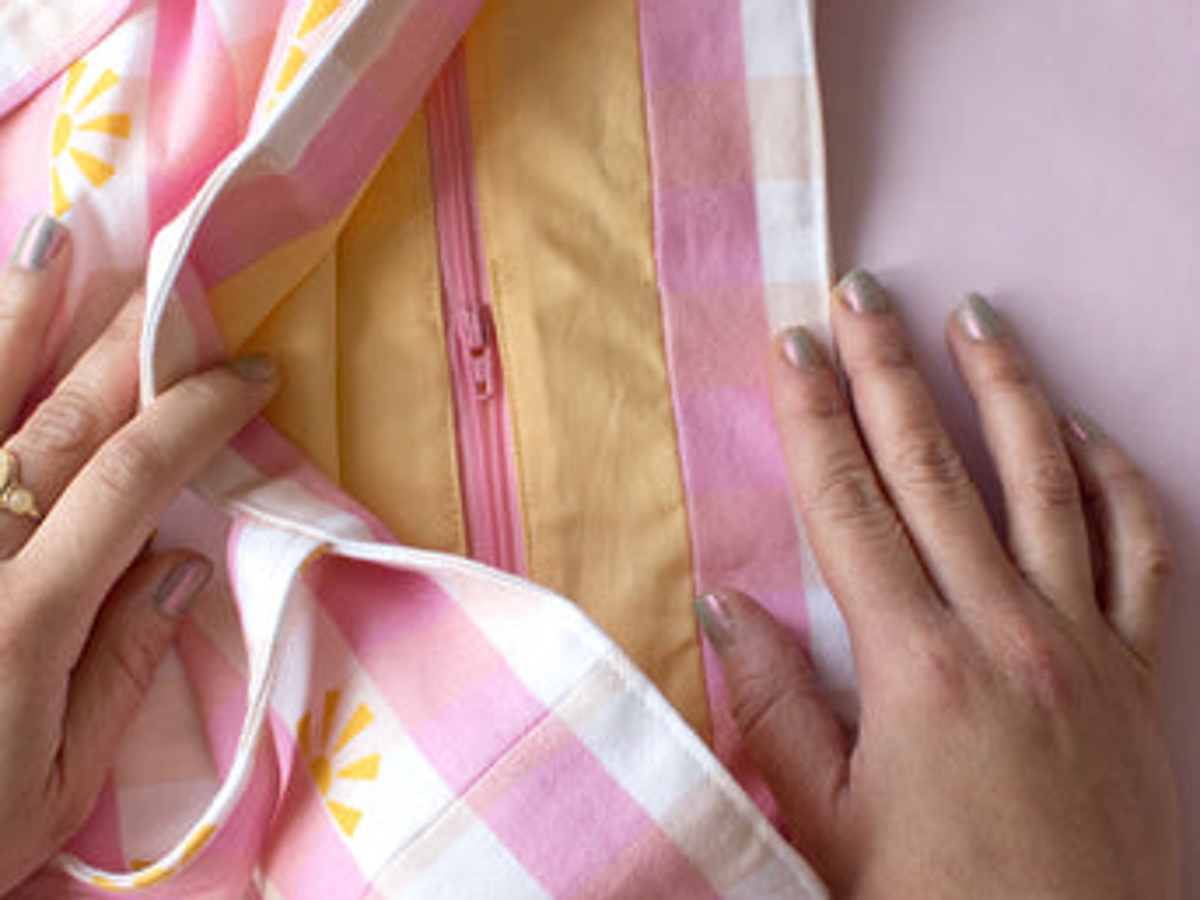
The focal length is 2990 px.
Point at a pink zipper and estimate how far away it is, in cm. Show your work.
Location: (474, 330)
Edge pixels: (446, 64), (502, 569)
Span in the image = √((502 - 446)² + (569 - 64)²) = 508 px
Real span ≈ 12.0 cm
Distance from the camera = focal length × real span / span in the image = 2990 × 12.0 / 508 = 70.6 cm
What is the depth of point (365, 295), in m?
0.717
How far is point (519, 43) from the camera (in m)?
0.719
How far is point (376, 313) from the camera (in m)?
0.715
